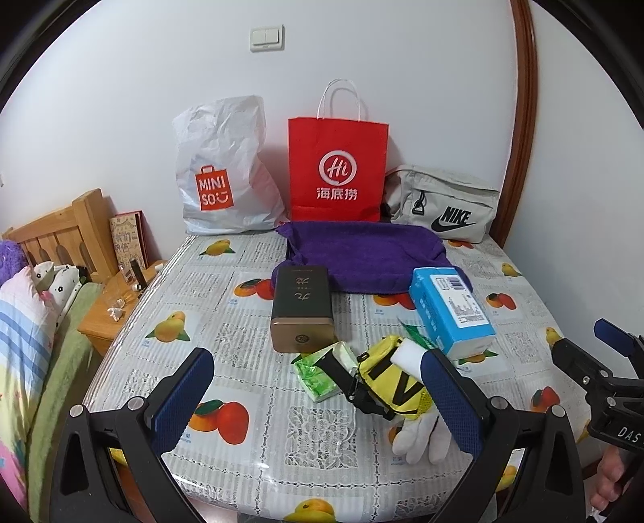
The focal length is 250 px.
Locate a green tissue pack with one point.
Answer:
(320, 375)

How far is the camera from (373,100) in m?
0.523

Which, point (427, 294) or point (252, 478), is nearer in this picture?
point (252, 478)

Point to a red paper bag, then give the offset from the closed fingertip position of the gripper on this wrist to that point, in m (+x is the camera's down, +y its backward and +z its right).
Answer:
[336,169], offset (-0.289, -0.401, 0.043)

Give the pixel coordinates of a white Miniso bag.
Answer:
(221, 177)

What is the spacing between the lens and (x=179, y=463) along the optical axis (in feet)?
0.623

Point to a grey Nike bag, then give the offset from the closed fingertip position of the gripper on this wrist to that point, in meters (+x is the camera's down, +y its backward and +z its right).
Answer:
(443,209), offset (-0.213, -0.427, 0.320)

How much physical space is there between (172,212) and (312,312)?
0.678 metres

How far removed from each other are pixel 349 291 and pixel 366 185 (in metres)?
0.286

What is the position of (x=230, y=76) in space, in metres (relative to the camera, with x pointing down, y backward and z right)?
(-0.545, -0.466, -0.236)

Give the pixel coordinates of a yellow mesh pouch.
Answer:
(393, 384)

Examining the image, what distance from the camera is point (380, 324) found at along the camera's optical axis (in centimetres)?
38.0

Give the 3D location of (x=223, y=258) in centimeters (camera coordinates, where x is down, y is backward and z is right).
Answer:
(-4.6, -50.3, -20.2)

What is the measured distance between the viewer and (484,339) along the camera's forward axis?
292mm

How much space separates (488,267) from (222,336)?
24.03 inches

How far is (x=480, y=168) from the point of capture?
618 millimetres

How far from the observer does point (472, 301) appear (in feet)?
1.110

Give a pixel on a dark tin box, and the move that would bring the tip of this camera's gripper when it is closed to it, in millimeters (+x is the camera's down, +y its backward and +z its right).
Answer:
(302, 310), offset (4, -181, -20)

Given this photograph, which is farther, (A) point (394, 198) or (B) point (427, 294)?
(A) point (394, 198)

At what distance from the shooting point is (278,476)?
0.197 meters

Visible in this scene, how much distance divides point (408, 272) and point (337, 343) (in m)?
0.244

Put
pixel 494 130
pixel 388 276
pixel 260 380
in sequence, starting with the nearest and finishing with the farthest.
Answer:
pixel 260 380
pixel 388 276
pixel 494 130

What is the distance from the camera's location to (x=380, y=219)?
2.216 ft
